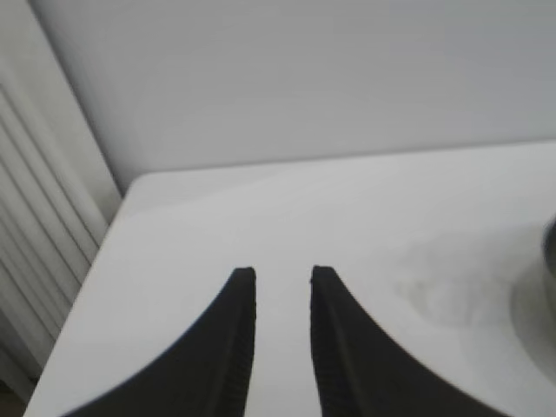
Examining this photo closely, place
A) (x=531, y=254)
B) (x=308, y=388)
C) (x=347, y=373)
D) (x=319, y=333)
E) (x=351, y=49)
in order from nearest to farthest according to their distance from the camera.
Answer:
(x=347, y=373)
(x=319, y=333)
(x=308, y=388)
(x=531, y=254)
(x=351, y=49)

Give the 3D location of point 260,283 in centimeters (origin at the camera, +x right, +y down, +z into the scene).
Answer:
(-2.7, 10.1, 52.4)

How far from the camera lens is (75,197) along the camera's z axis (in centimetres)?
61.3

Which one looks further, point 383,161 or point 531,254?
point 383,161

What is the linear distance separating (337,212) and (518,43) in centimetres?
33.8

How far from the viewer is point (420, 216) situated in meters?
0.58

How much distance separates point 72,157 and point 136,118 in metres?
0.11

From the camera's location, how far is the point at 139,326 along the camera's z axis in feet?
1.65

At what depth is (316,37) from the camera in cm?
60.5

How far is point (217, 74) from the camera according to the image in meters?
0.64

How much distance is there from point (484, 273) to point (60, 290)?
566 millimetres

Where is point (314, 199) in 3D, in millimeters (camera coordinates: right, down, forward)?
(44, 3, 630)

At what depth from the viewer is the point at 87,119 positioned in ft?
2.22

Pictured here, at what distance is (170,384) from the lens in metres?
0.07

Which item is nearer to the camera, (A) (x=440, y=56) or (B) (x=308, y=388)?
(B) (x=308, y=388)

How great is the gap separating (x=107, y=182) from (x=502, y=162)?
587 mm

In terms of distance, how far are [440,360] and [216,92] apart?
1.486 feet

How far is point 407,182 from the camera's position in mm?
640

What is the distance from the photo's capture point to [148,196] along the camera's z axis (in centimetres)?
68.1

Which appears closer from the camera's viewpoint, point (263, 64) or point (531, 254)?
point (531, 254)

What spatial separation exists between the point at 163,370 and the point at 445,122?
0.69m

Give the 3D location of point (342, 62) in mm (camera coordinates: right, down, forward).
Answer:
(83, -187, 629)

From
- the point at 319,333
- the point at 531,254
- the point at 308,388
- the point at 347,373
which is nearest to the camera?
the point at 347,373
